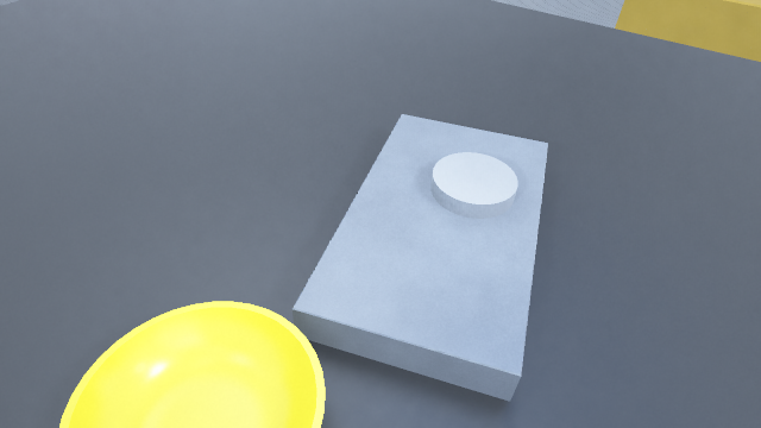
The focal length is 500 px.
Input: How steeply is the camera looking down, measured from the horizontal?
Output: 42 deg
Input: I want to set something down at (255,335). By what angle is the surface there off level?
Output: 52 deg
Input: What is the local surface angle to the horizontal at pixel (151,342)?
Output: 59 deg
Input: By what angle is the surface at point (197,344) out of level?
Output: 46 deg
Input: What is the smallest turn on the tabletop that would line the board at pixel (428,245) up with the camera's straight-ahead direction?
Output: 16 deg
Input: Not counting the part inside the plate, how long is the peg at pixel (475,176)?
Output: 10 millimeters
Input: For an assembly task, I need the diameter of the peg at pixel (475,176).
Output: 45 millimeters
